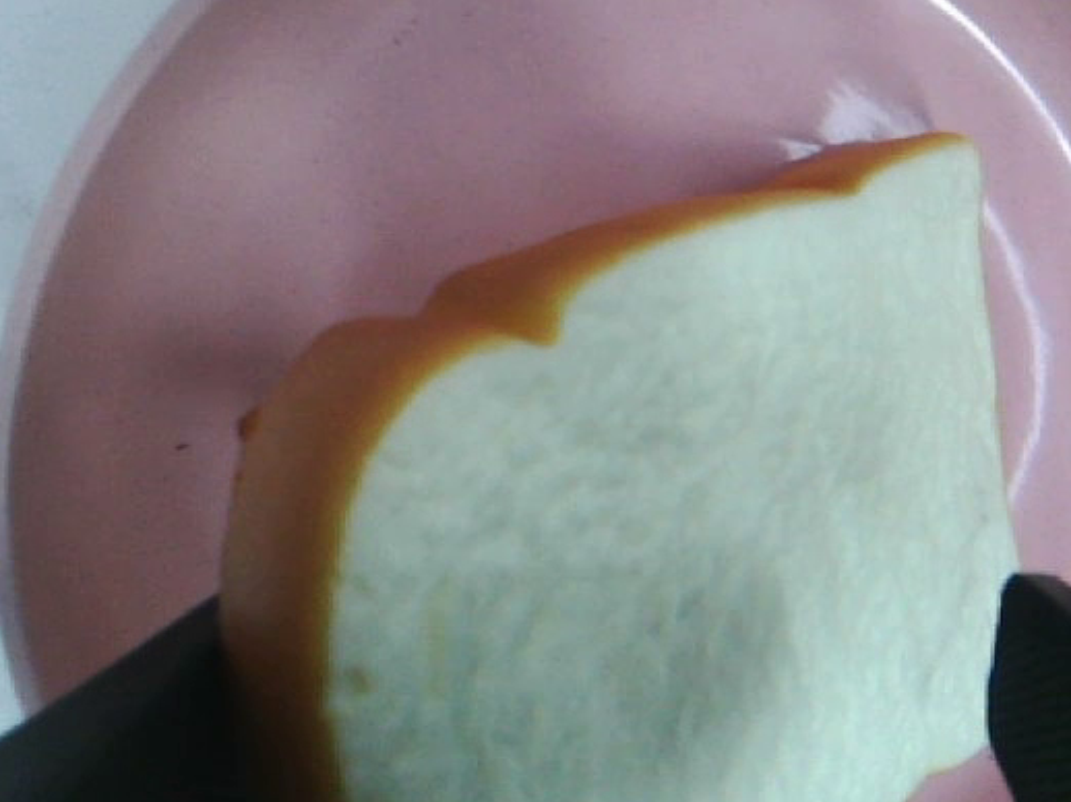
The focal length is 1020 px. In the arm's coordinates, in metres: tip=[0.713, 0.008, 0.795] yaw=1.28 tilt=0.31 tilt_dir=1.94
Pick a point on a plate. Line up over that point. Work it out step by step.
Plate: at (375, 112)
Spot straight below the gripper: (551, 511)
Offset right in the picture: about -0.027 m
Offset up in the picture: about 0.066 m
Picture right, in the arm's axes = (cos(yaw), sin(yaw)) = (cos(1.28), sin(1.28)) = (0.287, 0.958)
Picture up, in the arm's axes = (-sin(yaw), cos(yaw)) = (-0.958, 0.287)
Move = offset right * picture right + offset up * picture up = -0.027 * (0.287, 0.958) + 0.066 * (-0.958, 0.287) = (-0.071, -0.007) m
New position = tip + move = (0.713, 0.008) + (-0.071, -0.007) = (0.642, 0.001) m
Length of the move = sqrt((-0.071)^2 + (-0.007)^2) = 0.071 m
Lined up already (within 0.02 m)? 0.071 >= 0.02, so no
